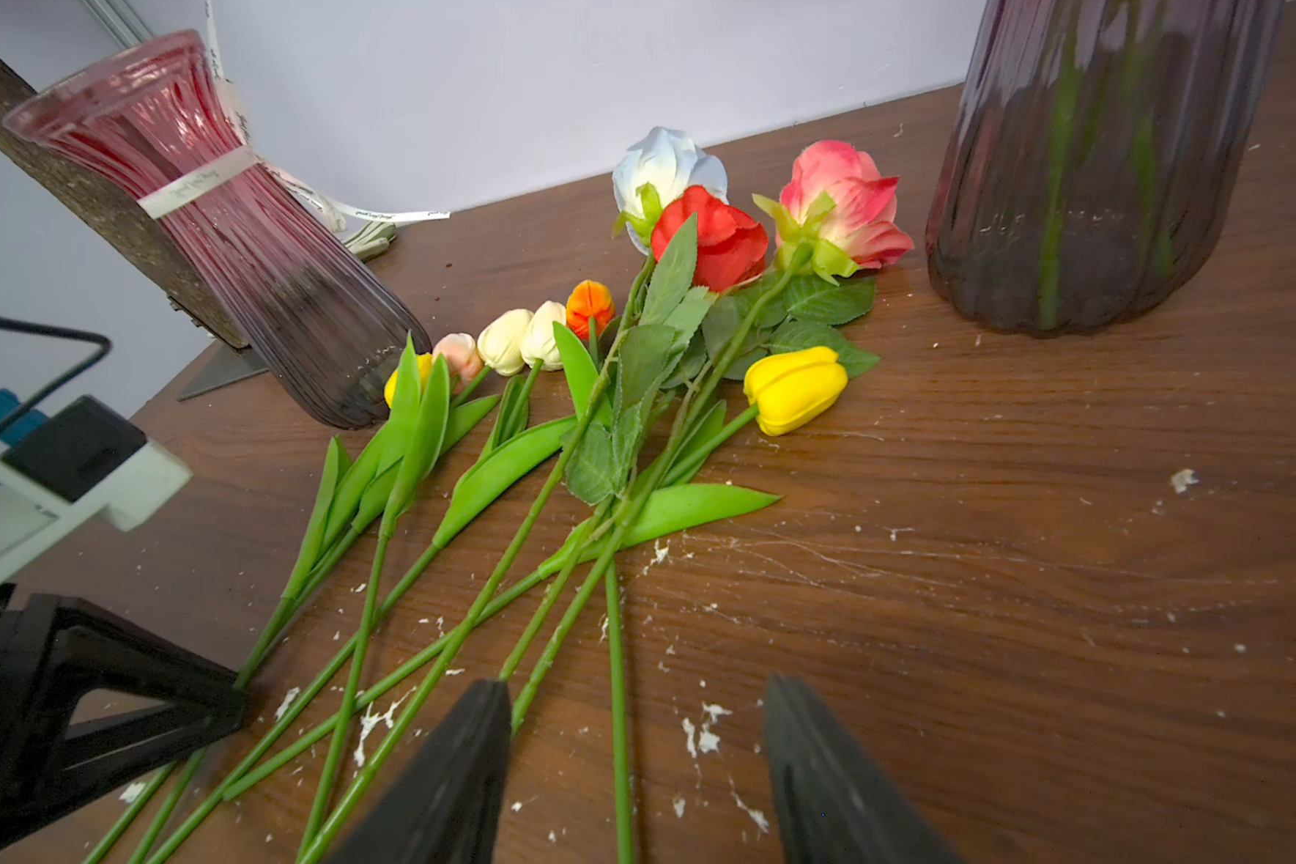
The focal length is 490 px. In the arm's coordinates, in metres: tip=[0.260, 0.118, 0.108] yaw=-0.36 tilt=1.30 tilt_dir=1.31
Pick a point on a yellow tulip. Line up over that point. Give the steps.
Yellow tulip: at (795, 382)
Where the gripper would land: (725, 819)
Gap right in the picture: about 0.061 m
Gap up in the picture: about 0.141 m
Picture right, in the arm's axes = (cos(yaw), sin(yaw)) = (cos(-0.36), sin(-0.36)) = (0.936, -0.352)
Picture up, in the arm's axes = (-sin(yaw), cos(yaw)) = (0.352, 0.936)
Move = gap right * picture right + gap up * picture up = 0.061 * (0.936, -0.352) + 0.141 * (0.352, 0.936) = (0.107, 0.111) m
Goal = tip + move = (0.260, 0.118) + (0.107, 0.111) = (0.367, 0.229) m
Length of the move = sqrt(0.107^2 + 0.111^2) = 0.154 m
Lined up before the move (within 0.02 m)? 0.154 >= 0.02, so no
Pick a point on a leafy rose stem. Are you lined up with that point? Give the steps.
Leafy rose stem: at (458, 636)
Where the gripper would land: (725, 819)
Gap right in the picture: about -0.113 m
Gap up in the picture: about 0.070 m
Picture right, in the arm's axes = (cos(yaw), sin(yaw)) = (cos(-0.36), sin(-0.36)) = (0.936, -0.352)
Picture up, in the arm's axes = (-sin(yaw), cos(yaw)) = (0.352, 0.936)
Move = gap right * picture right + gap up * picture up = -0.113 * (0.936, -0.352) + 0.070 * (0.352, 0.936) = (-0.081, 0.105) m
Goal = tip + move = (0.260, 0.118) + (-0.081, 0.105) = (0.179, 0.223) m
Length of the move = sqrt((-0.081)^2 + 0.105^2) = 0.133 m
Lined up (within 0.02 m)? 0.133 >= 0.02, so no
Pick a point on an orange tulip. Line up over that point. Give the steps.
Orange tulip: at (590, 303)
Where the gripper would land: (725, 819)
Gap right in the picture: about -0.039 m
Gap up in the picture: about 0.252 m
Picture right, in the arm's axes = (cos(yaw), sin(yaw)) = (cos(-0.36), sin(-0.36)) = (0.936, -0.352)
Picture up, in the arm's axes = (-sin(yaw), cos(yaw)) = (0.352, 0.936)
Move = gap right * picture right + gap up * picture up = -0.039 * (0.936, -0.352) + 0.252 * (0.352, 0.936) = (0.052, 0.250) m
Goal = tip + move = (0.260, 0.118) + (0.052, 0.250) = (0.312, 0.368) m
Length of the move = sqrt(0.052^2 + 0.250^2) = 0.255 m
Lined up before the move (within 0.02 m)? 0.255 >= 0.02, so no
